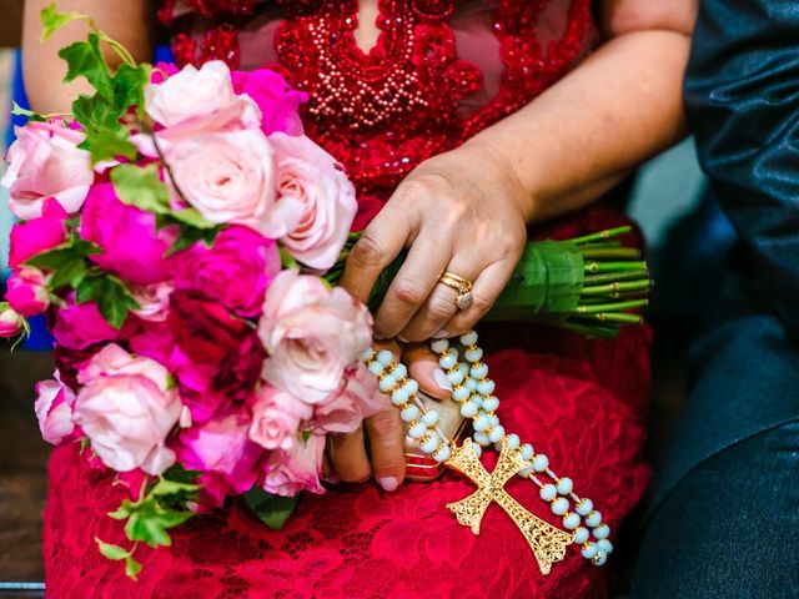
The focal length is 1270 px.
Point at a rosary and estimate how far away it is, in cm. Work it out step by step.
Location: (509, 456)
Endpoints: (387, 351), (594, 563)
Apparent size = √((594 - 387)² + (563 - 351)²) = 296 px
Actual size ≈ 17.1 cm
Depth = focal length · actual size / apparent size = 1270 · 17.1 / 296 = 73.4 cm
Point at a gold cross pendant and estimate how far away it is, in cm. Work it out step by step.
Location: (496, 492)
Endpoints: (455, 449), (559, 560)
Apparent size = √((559 - 455)² + (560 - 449)²) = 152 px
Actual size ≈ 8.7 cm
Depth = focal length · actual size / apparent size = 1270 · 8.7 / 152 = 72.7 cm
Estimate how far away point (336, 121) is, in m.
0.793
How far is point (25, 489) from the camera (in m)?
0.925
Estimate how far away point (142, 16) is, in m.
0.832
